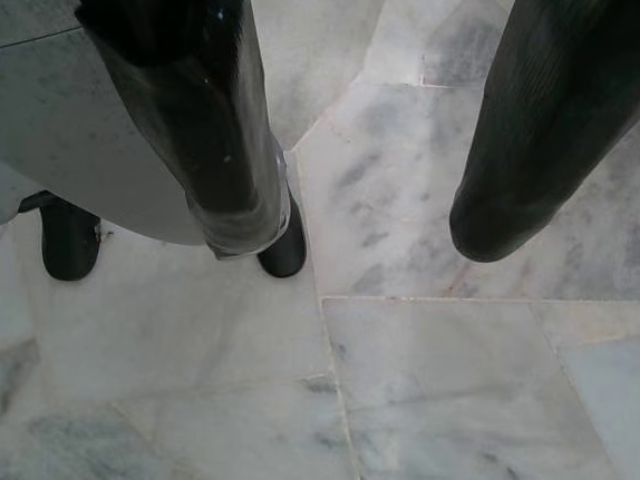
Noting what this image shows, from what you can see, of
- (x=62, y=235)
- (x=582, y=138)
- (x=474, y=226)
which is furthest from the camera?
(x=62, y=235)

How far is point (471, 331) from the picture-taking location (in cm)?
59.9

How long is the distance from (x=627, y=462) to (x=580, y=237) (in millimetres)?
319

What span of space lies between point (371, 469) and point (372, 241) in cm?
30.6

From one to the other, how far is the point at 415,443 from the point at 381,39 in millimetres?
568

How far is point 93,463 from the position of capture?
563 mm

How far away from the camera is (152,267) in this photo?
1.936ft

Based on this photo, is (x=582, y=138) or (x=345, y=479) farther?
(x=345, y=479)

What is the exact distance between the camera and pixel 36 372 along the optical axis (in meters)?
0.570

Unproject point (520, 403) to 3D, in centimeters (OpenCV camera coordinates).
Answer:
(27.6, 22.6, 59.1)

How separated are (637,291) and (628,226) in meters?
0.095

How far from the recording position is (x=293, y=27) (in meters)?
0.628

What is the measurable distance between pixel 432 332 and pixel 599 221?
298 millimetres

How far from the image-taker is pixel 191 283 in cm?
59.0

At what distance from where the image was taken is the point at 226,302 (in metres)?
0.589

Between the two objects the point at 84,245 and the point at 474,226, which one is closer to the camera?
the point at 474,226

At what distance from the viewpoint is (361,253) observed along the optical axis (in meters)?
0.603

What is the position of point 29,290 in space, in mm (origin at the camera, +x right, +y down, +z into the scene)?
(-380, 66, 578)

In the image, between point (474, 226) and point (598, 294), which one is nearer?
point (474, 226)

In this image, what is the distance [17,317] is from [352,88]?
0.545 meters

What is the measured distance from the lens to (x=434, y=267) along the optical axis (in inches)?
23.84

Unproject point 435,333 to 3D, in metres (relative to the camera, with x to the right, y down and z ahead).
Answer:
(0.159, 0.129, 0.596)

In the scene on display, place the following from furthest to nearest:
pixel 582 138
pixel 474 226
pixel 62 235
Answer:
pixel 62 235
pixel 474 226
pixel 582 138
